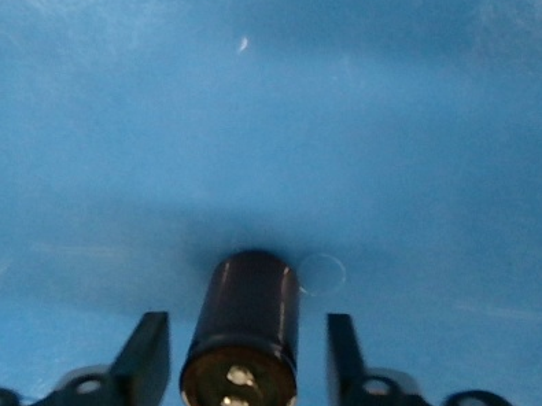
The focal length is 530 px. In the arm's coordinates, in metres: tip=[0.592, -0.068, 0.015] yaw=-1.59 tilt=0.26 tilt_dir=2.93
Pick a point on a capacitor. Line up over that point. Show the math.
Capacitor: pixel (243, 331)
Going straight down, the gripper lands at: (245, 360)
Gap right in the picture ~ 0.002 m
Gap up in the picture ~ 0.029 m
Picture right, in the arm's axes = (cos(yaw), sin(yaw)) = (cos(-1.59), sin(-1.59)) = (-0.019, -1.000)
Picture up, in the arm's axes = (-sin(yaw), cos(yaw)) = (1.000, -0.019)
Move = gap right * picture right + gap up * picture up = 0.002 * (-0.019, -1.000) + 0.029 * (1.000, -0.019) = (0.029, -0.003) m
Target = tip + move = (0.592, -0.068) + (0.029, -0.003) = (0.621, -0.071) m
Length of the move = sqrt(0.029**2 + (-0.003)**2) = 0.029 m
Lined up to begin with (within 0.02 m)? 0.029 >= 0.02, so no
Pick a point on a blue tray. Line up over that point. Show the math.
Blue tray: pixel (412, 99)
Going straight down, the gripper lands at: (245, 360)
Gap right in the picture ~ 0.048 m
Gap up in the picture ~ 0.079 m
Picture right, in the arm's axes = (cos(yaw), sin(yaw)) = (cos(-1.59), sin(-1.59)) = (-0.019, -1.000)
Picture up, in the arm's axes = (-sin(yaw), cos(yaw)) = (1.000, -0.019)
Move = gap right * picture right + gap up * picture up = 0.048 * (-0.019, -1.000) + 0.079 * (1.000, -0.019) = (0.078, -0.050) m
Target = tip + move = (0.592, -0.068) + (0.078, -0.050) = (0.670, -0.118) m
Length of the move = sqrt(0.078**2 + (-0.050)**2) = 0.093 m
Lined up to begin with (within 0.02 m)? 0.093 >= 0.02, so no
